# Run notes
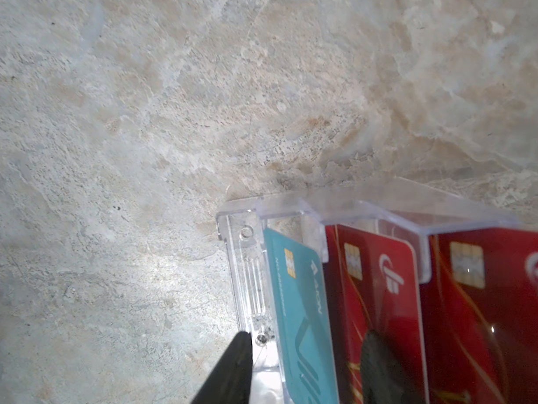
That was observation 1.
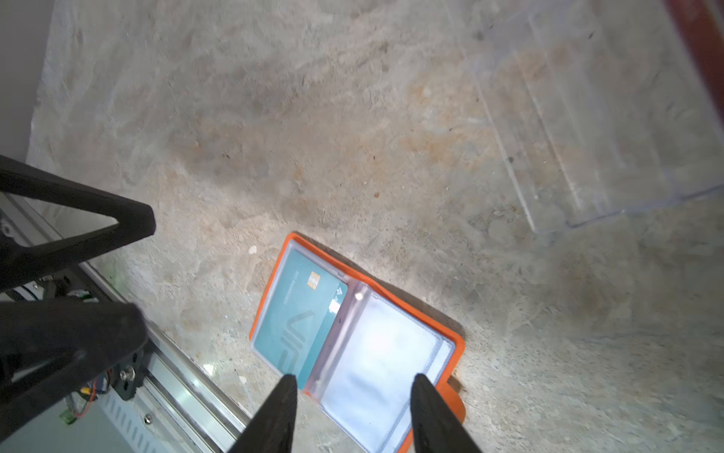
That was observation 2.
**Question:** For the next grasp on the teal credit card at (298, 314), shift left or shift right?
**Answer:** Left

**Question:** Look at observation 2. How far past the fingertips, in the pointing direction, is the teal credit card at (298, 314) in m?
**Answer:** 0.088 meters

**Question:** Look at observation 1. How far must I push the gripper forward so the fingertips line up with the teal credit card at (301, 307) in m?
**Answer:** 0.026 meters

